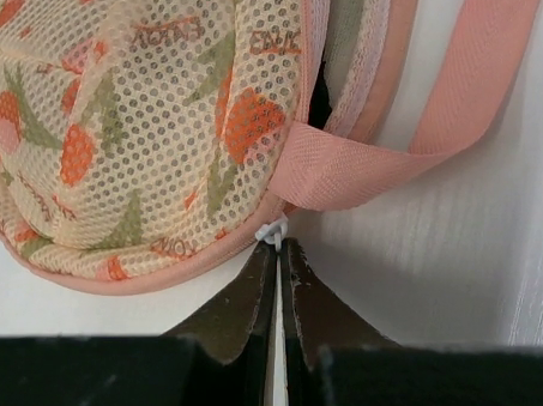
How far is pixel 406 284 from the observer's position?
5.32 inches

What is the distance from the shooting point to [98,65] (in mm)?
140

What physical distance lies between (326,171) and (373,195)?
17 millimetres

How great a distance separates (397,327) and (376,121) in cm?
6.3

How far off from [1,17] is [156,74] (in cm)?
7.5

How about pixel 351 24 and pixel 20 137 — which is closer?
pixel 351 24

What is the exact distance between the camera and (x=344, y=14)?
0.476 ft

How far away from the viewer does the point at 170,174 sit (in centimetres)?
14.6

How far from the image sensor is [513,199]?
0.403ft

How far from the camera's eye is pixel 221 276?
170mm

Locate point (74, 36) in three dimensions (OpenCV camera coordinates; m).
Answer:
(-0.062, -0.053, 0.148)

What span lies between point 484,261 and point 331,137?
0.054m

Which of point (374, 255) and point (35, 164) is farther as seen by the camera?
point (35, 164)

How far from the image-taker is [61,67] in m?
0.150

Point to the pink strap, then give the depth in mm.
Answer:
(484, 52), 131 mm

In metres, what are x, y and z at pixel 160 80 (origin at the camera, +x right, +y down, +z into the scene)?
(-0.033, -0.037, 0.140)

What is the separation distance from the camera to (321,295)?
98mm
